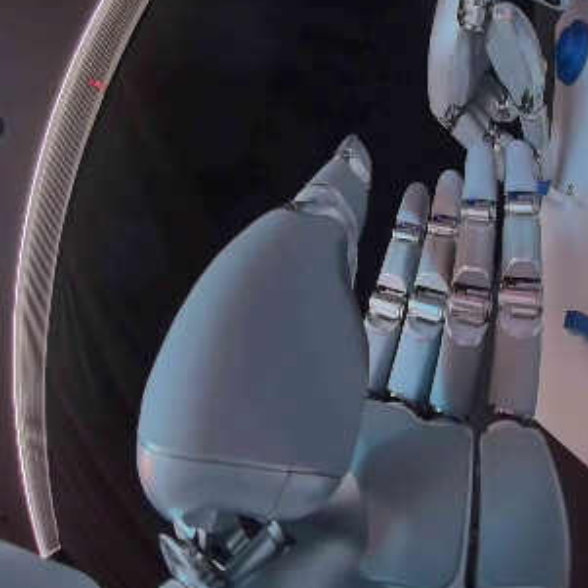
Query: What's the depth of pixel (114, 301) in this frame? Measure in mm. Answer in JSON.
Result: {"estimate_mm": 799}
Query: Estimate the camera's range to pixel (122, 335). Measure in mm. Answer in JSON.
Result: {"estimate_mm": 779}
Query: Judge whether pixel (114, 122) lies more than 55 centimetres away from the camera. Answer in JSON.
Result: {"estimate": true}
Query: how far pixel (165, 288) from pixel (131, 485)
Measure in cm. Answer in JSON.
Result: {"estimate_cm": 59.8}
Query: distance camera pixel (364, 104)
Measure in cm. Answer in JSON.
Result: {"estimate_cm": 53.1}
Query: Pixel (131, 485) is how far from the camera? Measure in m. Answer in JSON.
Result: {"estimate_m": 0.781}
